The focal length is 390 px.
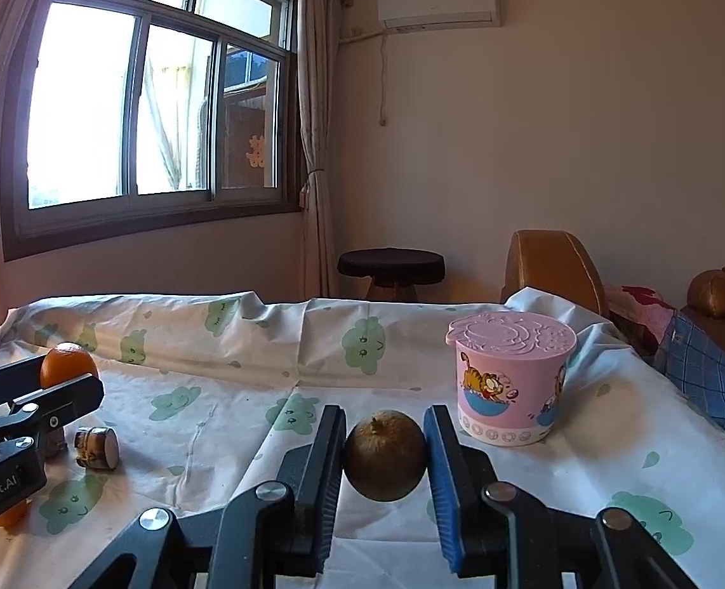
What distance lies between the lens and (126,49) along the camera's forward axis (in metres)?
1.239

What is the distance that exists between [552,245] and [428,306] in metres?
1.028

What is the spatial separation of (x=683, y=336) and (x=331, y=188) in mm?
2195

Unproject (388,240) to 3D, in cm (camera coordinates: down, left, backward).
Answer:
(-36.4, -17.1, -259.6)

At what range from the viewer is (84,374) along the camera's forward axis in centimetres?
15.8

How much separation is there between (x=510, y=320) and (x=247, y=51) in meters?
2.327

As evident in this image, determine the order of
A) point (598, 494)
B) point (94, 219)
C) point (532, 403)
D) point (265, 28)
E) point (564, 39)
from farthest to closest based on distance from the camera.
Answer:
point (265, 28) > point (564, 39) > point (94, 219) > point (532, 403) > point (598, 494)

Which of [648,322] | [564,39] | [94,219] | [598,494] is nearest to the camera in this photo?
[598,494]

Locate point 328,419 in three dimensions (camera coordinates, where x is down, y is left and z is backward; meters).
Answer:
(0.036, 0.010, -0.109)

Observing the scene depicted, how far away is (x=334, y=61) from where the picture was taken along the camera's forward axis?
229.4 centimetres

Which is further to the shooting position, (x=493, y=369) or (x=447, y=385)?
(x=447, y=385)

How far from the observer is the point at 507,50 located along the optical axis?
6.544 ft

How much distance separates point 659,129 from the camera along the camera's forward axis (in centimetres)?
170.5

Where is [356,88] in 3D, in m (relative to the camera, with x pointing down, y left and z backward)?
(-1.442, 0.055, -2.458)

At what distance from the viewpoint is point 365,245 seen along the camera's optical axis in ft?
8.736

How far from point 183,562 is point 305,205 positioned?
2454 mm

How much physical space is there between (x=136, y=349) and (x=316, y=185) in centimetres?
210.5

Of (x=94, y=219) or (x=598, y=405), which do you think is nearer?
(x=598, y=405)

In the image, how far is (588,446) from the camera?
24.0cm

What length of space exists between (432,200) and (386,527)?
2.388 metres

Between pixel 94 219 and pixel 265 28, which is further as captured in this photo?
pixel 265 28

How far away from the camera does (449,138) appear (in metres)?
2.298

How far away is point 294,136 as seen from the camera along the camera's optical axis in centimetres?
233.2
